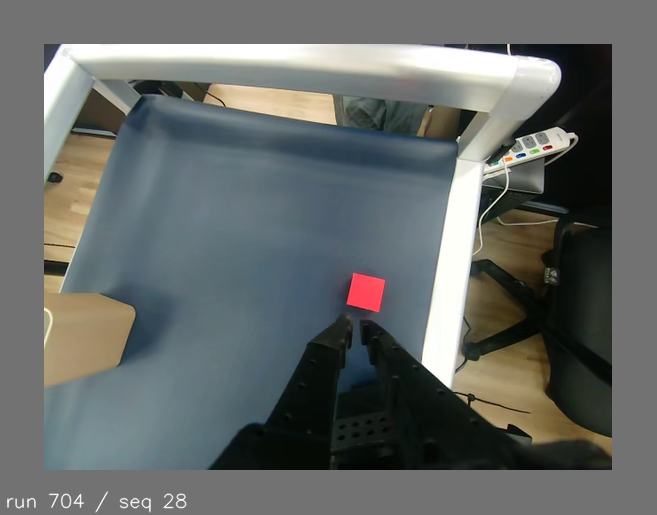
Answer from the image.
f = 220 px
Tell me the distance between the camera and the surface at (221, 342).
~205 millimetres
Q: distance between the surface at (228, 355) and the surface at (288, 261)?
~103 millimetres
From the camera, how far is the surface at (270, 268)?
~212 millimetres
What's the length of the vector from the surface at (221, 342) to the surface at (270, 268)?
~83 millimetres
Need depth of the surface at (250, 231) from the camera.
~219 millimetres
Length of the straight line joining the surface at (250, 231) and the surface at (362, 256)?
~113 millimetres
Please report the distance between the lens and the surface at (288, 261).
~212 millimetres
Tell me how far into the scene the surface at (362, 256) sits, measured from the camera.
~208 millimetres
